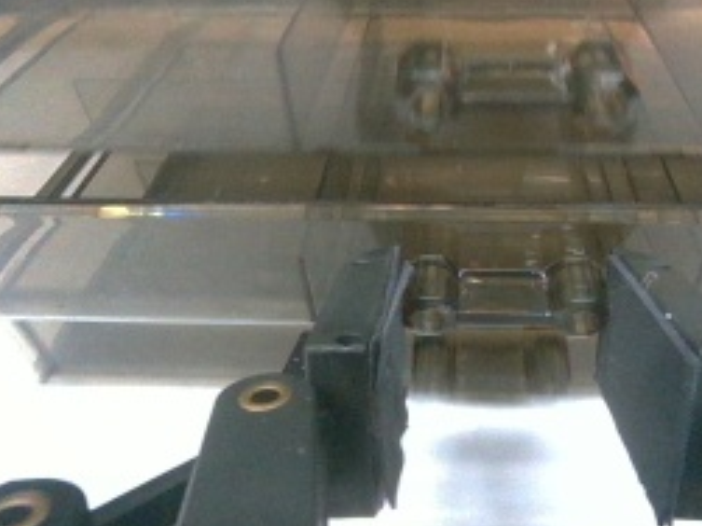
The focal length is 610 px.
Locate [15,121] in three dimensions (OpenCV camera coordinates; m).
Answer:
(-0.046, -0.020, 0.092)

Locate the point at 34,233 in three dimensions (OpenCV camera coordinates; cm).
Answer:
(-4.8, -0.5, 10.2)

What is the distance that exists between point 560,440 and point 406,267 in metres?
0.071

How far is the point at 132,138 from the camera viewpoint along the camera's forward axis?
3.56 inches

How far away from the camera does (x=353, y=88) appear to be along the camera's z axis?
0.261 feet

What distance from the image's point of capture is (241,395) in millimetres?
73

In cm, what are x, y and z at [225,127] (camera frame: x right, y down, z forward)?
(-1.7, -1.9, 8.7)

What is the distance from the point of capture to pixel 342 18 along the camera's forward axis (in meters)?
0.074

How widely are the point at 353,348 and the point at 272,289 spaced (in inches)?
1.36

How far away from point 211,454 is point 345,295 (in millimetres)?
30

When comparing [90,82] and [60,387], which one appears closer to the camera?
[90,82]

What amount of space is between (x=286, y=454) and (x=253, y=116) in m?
0.046

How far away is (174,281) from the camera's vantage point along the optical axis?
0.342 ft

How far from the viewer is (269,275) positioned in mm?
101

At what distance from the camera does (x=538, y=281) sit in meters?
0.092

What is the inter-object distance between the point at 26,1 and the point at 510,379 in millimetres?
101

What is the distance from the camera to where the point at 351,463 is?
0.249ft

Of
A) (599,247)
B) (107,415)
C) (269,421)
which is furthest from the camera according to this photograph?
(107,415)

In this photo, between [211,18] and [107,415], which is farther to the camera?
[107,415]

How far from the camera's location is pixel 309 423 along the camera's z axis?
0.066m

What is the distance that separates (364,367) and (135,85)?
0.048 metres

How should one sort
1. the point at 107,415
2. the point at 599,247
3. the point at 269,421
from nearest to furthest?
the point at 269,421, the point at 599,247, the point at 107,415
